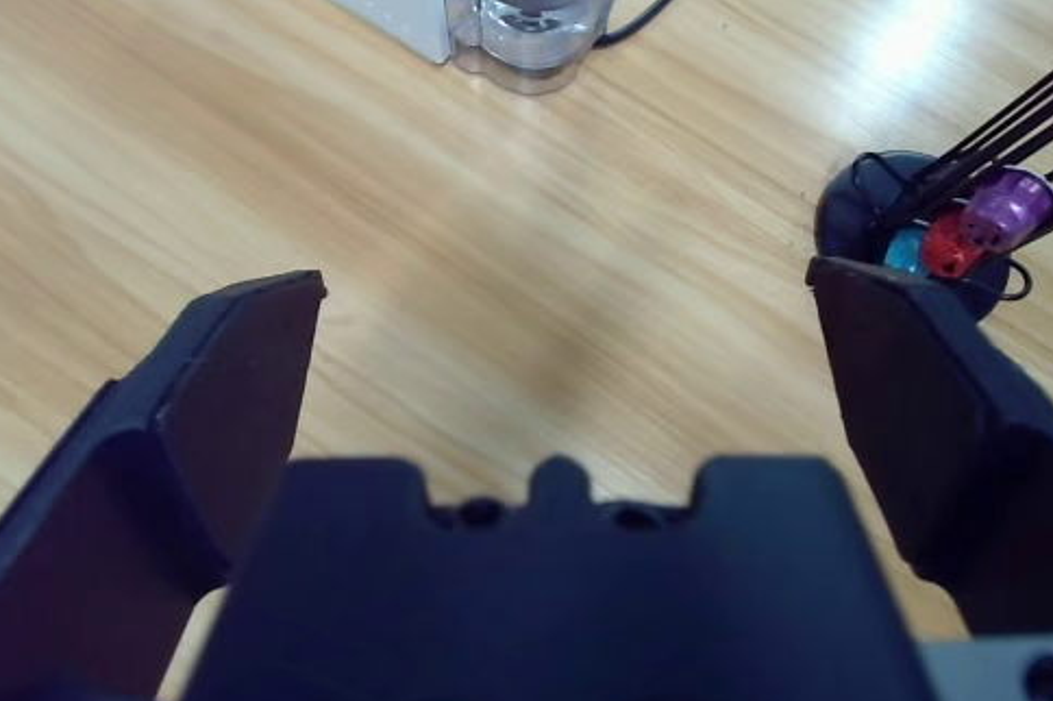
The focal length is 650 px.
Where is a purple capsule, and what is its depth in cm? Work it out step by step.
Location: (1006, 210)
Edges: (986, 185), (1030, 236)
Apparent span = √((1030 − 986)² + (236 − 185)²) = 67 px
Actual span ≈ 2.7 cm
Depth = focal length × actual span / apparent span = 650 × 2.7 / 67 = 26.2 cm
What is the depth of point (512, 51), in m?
0.352
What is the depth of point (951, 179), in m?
0.294
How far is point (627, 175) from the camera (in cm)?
37.4
